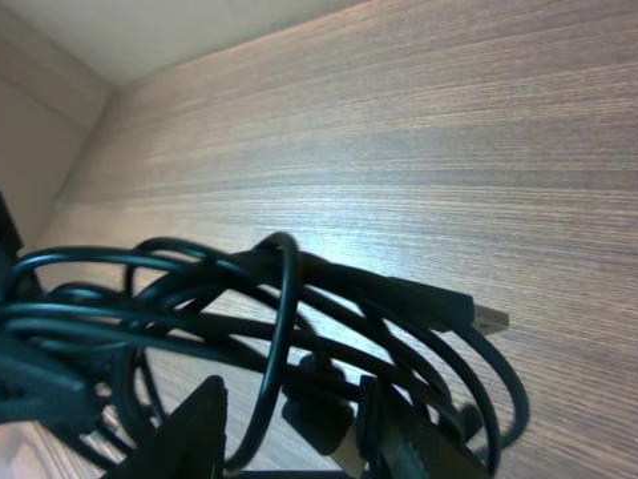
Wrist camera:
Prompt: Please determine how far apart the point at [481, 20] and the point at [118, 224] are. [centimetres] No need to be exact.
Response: 53

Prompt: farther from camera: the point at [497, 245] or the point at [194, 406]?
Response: point at [497, 245]

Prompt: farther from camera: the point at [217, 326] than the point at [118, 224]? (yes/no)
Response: No.

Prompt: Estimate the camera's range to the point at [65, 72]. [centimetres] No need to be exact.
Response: 83

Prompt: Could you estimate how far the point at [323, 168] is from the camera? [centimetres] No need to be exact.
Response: 41

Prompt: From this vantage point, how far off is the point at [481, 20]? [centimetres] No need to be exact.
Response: 37

